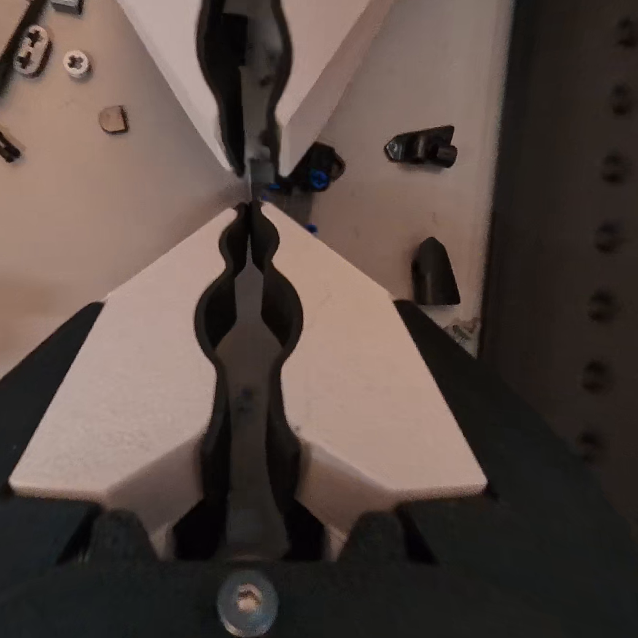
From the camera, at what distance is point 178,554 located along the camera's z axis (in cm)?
15.9

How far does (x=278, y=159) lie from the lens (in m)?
0.119

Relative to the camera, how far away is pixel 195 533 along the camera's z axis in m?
0.160

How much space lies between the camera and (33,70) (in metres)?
0.131

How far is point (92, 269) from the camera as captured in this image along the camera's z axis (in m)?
0.146

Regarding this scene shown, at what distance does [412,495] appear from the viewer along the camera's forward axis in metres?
0.068

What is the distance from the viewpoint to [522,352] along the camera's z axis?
0.555 ft

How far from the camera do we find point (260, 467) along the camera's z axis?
16.6 centimetres

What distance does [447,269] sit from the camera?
16.9 centimetres

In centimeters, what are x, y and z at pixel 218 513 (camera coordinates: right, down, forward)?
(-3.4, 6.0, 16.2)
